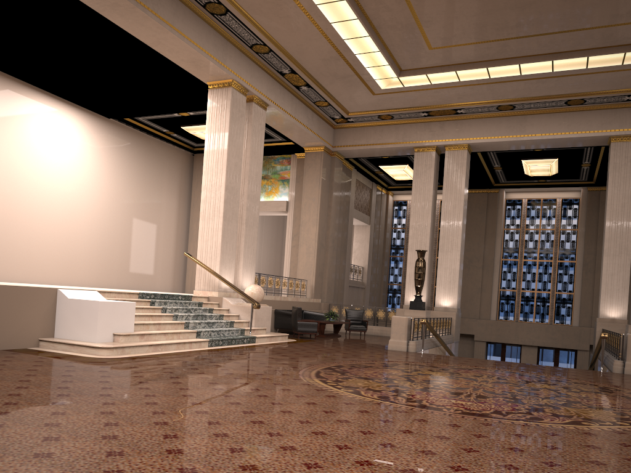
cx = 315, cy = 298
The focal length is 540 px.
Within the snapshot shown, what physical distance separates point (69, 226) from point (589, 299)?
19335mm

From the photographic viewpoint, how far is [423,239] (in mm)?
17891

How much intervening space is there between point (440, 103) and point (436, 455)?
14859mm

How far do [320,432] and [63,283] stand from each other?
549 inches

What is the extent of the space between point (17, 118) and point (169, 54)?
16.9ft

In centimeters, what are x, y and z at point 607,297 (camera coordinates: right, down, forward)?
(842, -3, 1564)

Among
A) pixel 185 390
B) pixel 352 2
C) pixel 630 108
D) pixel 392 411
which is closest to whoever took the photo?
pixel 392 411

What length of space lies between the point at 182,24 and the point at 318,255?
29.7 ft

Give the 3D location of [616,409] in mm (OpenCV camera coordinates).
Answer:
(3620, 1329, 6528)

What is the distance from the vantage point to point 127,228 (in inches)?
719

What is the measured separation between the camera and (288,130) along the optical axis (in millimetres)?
17220

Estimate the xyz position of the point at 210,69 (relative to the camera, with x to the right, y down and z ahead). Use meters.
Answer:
(-2.50, -5.44, 12.90)

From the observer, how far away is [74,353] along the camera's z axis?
322 inches

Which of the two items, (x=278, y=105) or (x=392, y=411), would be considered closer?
(x=392, y=411)

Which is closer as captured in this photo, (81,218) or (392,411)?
(392,411)

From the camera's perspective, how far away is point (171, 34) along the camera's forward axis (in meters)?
11.3

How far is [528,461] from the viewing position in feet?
12.9

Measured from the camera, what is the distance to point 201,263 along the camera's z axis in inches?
507

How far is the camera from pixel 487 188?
2346 cm

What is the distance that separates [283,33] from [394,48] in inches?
110

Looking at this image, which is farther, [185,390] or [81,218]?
[81,218]

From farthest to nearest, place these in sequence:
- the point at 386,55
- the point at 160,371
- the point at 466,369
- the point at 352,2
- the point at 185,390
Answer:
the point at 386,55 → the point at 352,2 → the point at 466,369 → the point at 160,371 → the point at 185,390

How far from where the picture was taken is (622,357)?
10897 mm
